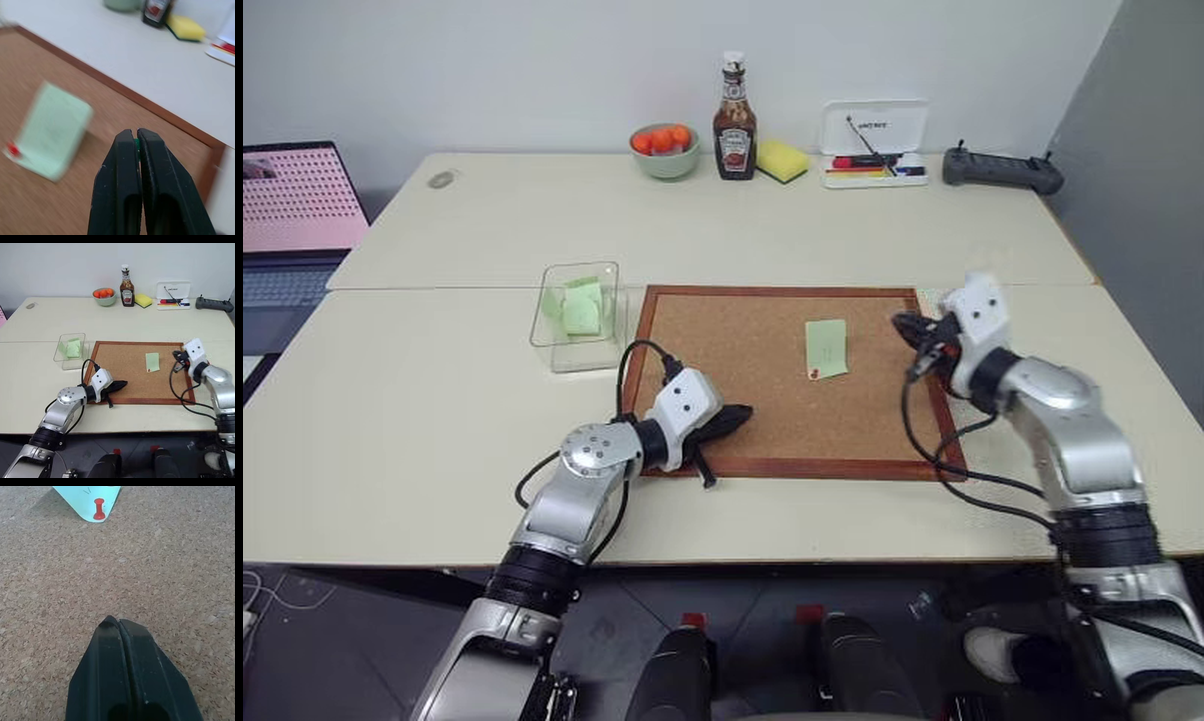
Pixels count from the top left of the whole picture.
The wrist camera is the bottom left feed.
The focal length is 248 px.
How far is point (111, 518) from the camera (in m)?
0.168
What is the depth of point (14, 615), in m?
0.122
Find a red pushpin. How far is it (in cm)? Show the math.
Pixel: (98, 509)
Endpoints: (99, 498), (99, 519)
Size in the image = 519 - 498 = 21 px
Actual size ≈ 1.4 cm
Distance = focal length × actual size / size in the image = 248 × 1.4 / 21 = 16.5 cm
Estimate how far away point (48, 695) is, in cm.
9.3
